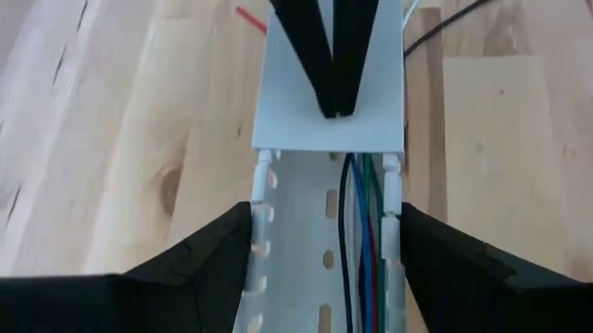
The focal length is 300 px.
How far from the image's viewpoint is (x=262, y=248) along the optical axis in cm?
9.8

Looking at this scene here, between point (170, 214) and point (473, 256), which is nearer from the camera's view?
point (473, 256)

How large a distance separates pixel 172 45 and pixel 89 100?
0.065 meters

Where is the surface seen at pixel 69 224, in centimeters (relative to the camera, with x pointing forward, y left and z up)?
(17.1, 13.2, -3.2)

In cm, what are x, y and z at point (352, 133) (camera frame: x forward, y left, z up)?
(9.8, -1.8, 1.2)

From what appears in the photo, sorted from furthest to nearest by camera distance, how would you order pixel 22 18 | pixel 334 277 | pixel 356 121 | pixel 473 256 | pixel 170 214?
1. pixel 22 18
2. pixel 170 214
3. pixel 334 277
4. pixel 356 121
5. pixel 473 256

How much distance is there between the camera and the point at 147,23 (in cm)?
20.3

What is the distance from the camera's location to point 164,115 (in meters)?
0.181

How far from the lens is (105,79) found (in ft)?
0.644

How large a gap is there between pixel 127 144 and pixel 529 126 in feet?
0.717

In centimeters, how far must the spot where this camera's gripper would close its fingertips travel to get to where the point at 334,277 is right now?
3.4

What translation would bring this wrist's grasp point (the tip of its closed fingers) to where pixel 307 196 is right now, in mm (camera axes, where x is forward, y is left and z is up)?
(27, 6, 6)

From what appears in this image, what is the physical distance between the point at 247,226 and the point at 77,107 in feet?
0.564

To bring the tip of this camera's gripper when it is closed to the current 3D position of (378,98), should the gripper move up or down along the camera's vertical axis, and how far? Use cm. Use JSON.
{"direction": "up", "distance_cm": 4.3}

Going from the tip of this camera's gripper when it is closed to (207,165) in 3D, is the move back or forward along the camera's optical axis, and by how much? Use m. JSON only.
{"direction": "forward", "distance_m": 0.058}

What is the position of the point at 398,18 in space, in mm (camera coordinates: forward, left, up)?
(107, -36, 54)

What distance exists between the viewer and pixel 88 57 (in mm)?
204

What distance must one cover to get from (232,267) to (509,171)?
134 mm

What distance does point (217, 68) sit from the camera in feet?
0.602

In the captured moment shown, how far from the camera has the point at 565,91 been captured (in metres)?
0.146

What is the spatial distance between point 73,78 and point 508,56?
0.266 meters

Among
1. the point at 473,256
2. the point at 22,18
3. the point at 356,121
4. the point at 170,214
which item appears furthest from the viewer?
the point at 22,18

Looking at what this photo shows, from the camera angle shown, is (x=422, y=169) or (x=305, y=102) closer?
(x=305, y=102)

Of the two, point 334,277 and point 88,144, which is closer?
point 334,277

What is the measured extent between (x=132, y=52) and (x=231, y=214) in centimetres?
16.4

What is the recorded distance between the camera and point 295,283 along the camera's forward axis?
12.6 cm

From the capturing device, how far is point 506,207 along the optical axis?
0.137 meters
